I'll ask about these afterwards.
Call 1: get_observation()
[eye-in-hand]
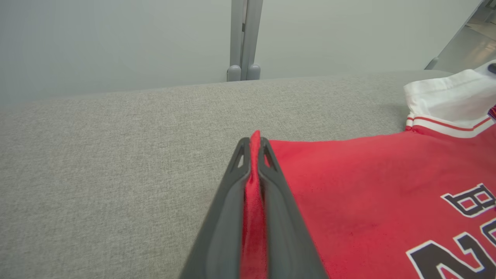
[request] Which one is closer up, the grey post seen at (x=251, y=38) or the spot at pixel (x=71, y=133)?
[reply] the spot at pixel (x=71, y=133)
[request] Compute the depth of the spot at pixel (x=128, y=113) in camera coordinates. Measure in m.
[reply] 0.218 metres
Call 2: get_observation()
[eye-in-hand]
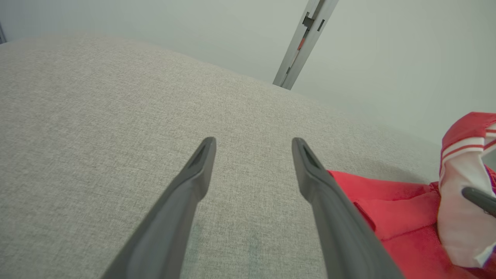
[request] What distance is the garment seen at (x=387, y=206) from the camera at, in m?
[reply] 0.192 metres
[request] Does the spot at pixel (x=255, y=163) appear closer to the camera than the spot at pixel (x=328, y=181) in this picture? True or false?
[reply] false
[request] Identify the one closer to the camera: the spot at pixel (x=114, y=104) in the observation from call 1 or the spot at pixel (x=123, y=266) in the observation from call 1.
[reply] the spot at pixel (x=123, y=266) in the observation from call 1
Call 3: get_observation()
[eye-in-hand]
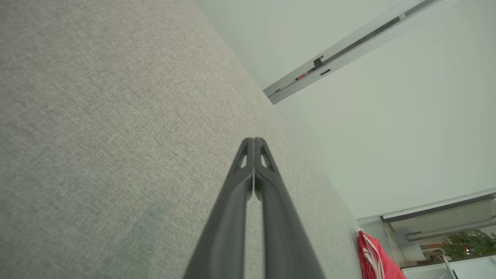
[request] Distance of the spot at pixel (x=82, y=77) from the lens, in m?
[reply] 0.135 metres
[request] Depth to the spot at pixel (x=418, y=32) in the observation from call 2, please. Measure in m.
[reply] 0.575 metres
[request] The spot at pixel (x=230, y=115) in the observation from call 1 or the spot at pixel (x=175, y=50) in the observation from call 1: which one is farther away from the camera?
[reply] the spot at pixel (x=175, y=50) in the observation from call 1
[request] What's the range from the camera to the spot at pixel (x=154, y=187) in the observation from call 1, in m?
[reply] 0.158 metres
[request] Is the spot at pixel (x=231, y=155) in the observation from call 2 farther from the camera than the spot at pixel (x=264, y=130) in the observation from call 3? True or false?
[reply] false
